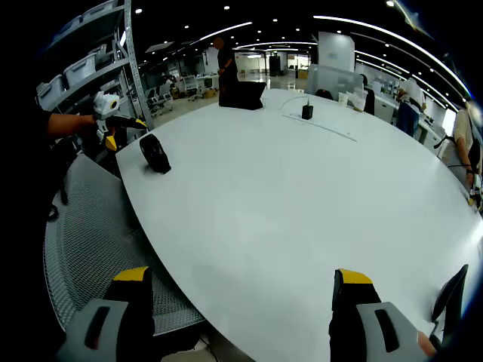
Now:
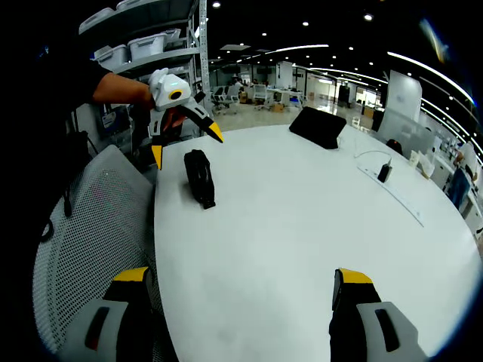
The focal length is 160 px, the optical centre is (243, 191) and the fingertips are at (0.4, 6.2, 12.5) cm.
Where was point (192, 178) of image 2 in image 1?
[148, 154]
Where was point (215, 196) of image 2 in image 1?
[169, 163]
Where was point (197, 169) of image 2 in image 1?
[151, 145]
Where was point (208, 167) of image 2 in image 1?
[159, 143]
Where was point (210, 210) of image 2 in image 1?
[168, 172]
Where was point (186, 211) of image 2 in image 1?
[150, 179]
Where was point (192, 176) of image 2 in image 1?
[148, 152]
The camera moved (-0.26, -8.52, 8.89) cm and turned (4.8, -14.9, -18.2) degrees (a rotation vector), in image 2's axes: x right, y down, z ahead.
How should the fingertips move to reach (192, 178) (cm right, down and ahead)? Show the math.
In image 1: (148, 154)
Lens distortion: too large to triangulate
Estimated depth ≈ 30.1 cm
Right of the camera ≈ -10.0 cm
Down from the camera ≈ -2.5 cm
Offset = (right, down, depth) − fingertips = (-10.0, -2.5, 30.1) − (0.4, 6.2, 12.5) = (-10.4, -8.7, 17.6) cm
If I closed now, would that point be between the fingertips? no
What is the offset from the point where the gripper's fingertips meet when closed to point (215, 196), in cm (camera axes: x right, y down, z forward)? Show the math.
In image 1: (169, 163)
Lens distortion: too large to triangulate
Estimated depth ≈ 31.9 cm
Right of the camera ≈ -5.6 cm
Down from the camera ≈ 1.2 cm
Offset = (right, down, depth) − fingertips = (-5.6, 1.2, 31.9) − (0.4, 6.2, 12.5) = (-6.0, -5.0, 19.4) cm
If I closed now, would that point be between the fingertips? no
